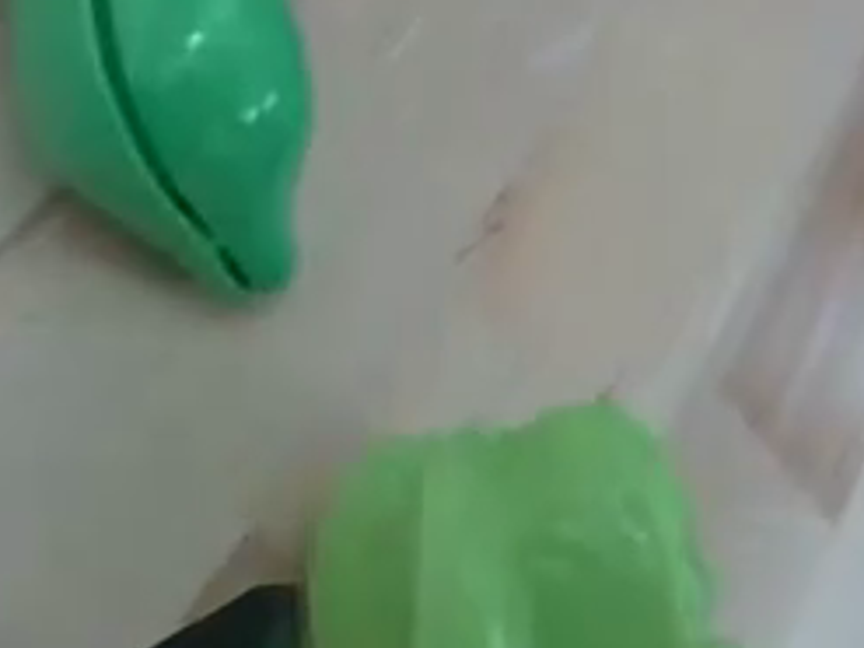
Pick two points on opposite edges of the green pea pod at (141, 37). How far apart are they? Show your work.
Physical span ≈ 3.0 cm
Opposite edges: (10, 62), (289, 10)
Span in the image = sqrt((289 - 10)^2 + (62 - 10)^2) = 284 px
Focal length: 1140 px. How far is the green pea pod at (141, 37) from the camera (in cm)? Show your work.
Depth = focal length * physical span / span in the image = 1140 * 3.0 / 284 = 12.0 cm
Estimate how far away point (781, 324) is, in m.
0.211
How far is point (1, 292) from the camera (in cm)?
12.7
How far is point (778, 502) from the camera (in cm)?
20.1
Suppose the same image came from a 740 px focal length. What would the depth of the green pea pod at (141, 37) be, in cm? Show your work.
Depth = focal length * physical span / span in the image = 740 * 3.0 / 284 = 7.8 cm
